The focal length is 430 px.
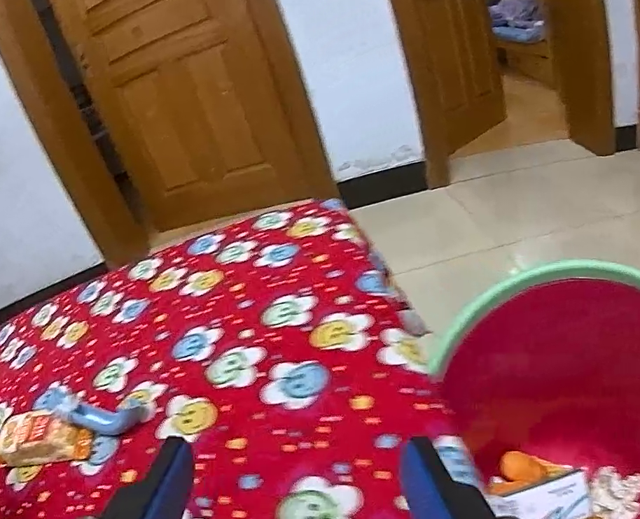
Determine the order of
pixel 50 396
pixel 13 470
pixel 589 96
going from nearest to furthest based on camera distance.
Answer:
pixel 13 470 → pixel 50 396 → pixel 589 96

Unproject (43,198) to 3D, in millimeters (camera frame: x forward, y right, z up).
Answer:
(1438, -1074, 288)

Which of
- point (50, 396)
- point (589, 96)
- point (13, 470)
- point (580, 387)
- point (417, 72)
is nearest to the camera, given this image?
point (13, 470)

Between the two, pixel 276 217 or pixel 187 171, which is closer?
pixel 276 217

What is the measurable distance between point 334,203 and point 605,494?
1.347 feet

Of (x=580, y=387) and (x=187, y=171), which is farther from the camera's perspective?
(x=187, y=171)

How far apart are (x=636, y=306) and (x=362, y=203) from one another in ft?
4.648

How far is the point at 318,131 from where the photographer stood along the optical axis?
1.497 metres

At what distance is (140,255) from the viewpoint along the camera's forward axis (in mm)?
1794

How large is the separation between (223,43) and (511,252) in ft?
4.144

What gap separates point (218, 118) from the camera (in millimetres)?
1664

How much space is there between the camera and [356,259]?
34.9cm

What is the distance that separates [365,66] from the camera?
138.9cm

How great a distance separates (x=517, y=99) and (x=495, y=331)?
2.739 m

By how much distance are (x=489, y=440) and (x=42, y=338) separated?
18.71 inches

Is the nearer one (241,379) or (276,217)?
(241,379)

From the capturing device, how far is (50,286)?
1644mm

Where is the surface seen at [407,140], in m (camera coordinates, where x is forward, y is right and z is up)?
(1.555, 0.329, 0.453)

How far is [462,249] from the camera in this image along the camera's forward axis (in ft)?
4.236

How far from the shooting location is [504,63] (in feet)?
10.521

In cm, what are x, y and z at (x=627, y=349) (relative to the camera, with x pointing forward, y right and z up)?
(28.2, 25.4, -6.0)

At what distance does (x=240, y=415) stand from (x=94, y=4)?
6.123 feet

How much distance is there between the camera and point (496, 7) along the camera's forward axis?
10.994 feet
